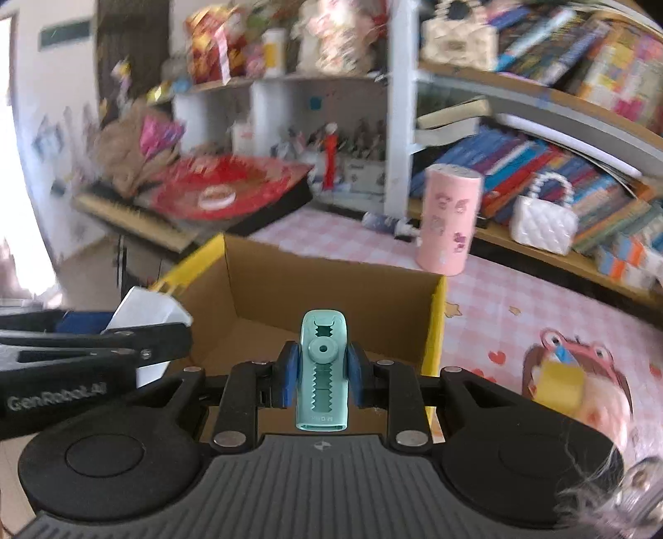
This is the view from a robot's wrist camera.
Query: Pick the nearer of the surface at (323, 216) and the surface at (233, 400).
Result: The surface at (233, 400).
Query: Does the camera see the surface at (456, 32) at a greater distance than the surface at (389, 307)?
Result: Yes.
Query: Compute the depth of the surface at (308, 96) in camera coordinates. A rough figure will do. Spell it out.
Result: Eighty-six centimetres.
Query: If I'm looking through this camera, how far away is the surface at (169, 32)? A rough figure will do. Spell it out.
Result: One hundred three centimetres.
Query: Looking at this photo, what's the depth of the surface at (445, 157)? A rough figure will do. Spell it out.
Result: Fifty-five centimetres.
Query: Next, the distance between the surface at (389, 307) and the surface at (169, 32). A rough figure will do. Spell it out.
Result: One hundred sixty-three centimetres.
